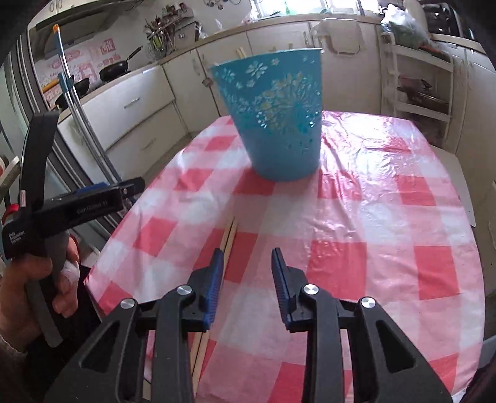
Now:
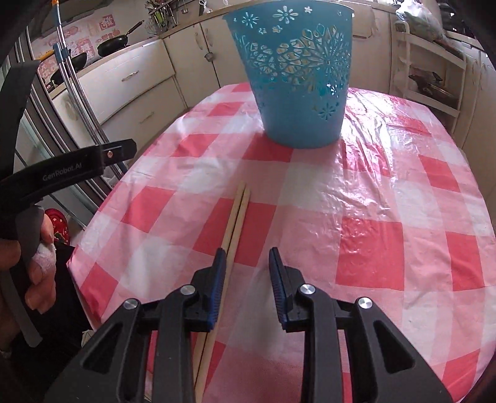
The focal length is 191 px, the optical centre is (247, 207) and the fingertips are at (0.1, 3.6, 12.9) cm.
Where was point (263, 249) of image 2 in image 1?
[245, 270]
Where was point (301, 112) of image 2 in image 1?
[279, 152]
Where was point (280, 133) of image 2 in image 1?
[264, 168]
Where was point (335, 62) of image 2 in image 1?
[305, 104]
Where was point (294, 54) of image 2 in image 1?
[267, 104]
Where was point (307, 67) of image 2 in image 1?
[279, 114]
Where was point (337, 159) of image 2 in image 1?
[313, 189]
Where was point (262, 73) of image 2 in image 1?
[243, 120]
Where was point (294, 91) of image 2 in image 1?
[270, 134]
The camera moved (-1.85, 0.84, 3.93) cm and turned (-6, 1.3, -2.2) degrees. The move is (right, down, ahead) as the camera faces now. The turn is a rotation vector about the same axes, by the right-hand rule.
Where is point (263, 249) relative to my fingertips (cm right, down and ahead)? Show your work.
Same point in image 1: (245, 270)
Lens distortion: small
Without the rotation = (245, 270) rotated by (6, -1.3, 2.2) degrees = (239, 248)
Parallax in x = 239 - 263 = -24 px
Pixels from centre = 239 - 247 = -8 px
Depth = (focal length × move right - pixels from centre × move ahead) / parallax = (191 × (-1.85) - (-8) × 3.93) / (-24) = (-353.35 - (-31.44)) / (-24) = -321.91 / (-24) = 13.4 cm
Right of the camera = (x - centre x) × depth / focal length = (263 - 247) × 13.4 / 191 = 1.1 cm
Down from the camera = (y - centre y) × depth / focal length = (249 - 207) × 13.4 / 191 = 2.9 cm
From the fingertips = (right, down, depth) - fingertips = (1.1, 2.9, 13.4) - (0.1, 3.6, 12.9) = (1.0, -0.7, 0.5) cm
Would closing now pinch that exact spot? maybe
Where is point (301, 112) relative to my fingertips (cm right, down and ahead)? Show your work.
Same point in image 1: (279, 152)
Lens distortion: too large to triangulate
Depth ≈ 16.1 cm
Right of the camera ≈ 5.1 cm
Down from the camera ≈ -9.1 cm
From the fingertips = (right, down, depth) - fingertips = (5.1, -9.1, 16.1) - (0.1, 3.6, 12.9) = (5.0, -12.7, 3.2) cm
Would closing now pinch that exact spot? no
